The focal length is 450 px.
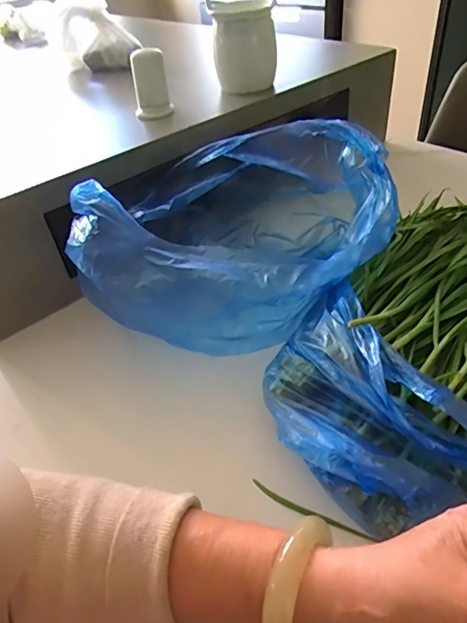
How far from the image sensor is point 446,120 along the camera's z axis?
0.775 metres

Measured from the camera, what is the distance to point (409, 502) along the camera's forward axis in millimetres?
284

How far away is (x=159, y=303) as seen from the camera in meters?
0.402

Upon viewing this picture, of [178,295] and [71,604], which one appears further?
[178,295]

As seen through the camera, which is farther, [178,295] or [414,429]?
[178,295]

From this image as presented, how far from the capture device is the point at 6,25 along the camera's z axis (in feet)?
3.491

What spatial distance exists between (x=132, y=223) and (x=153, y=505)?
0.246 metres

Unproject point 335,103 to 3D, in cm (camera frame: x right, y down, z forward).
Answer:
(15.3, -31.2, 67.5)

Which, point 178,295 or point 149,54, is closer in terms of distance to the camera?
point 178,295

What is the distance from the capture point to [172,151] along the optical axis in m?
0.534

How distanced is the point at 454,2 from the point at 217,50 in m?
1.374

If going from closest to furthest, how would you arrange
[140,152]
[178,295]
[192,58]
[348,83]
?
[178,295] → [140,152] → [348,83] → [192,58]

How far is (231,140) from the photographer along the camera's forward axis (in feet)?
1.558

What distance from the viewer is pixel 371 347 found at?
34.0cm

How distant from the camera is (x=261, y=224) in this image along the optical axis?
0.573 metres

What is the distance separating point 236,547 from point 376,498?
0.369 ft

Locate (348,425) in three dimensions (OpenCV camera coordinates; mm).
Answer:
(83, 82, 326)

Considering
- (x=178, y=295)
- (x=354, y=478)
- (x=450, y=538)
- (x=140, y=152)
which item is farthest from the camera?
(x=140, y=152)

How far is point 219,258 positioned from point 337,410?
0.169m

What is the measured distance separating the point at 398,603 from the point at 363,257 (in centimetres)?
27.0

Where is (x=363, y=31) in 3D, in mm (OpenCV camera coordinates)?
(479, -1029, 1655)

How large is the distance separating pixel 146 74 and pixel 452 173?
47.2 centimetres

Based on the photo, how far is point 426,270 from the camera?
1.473 ft
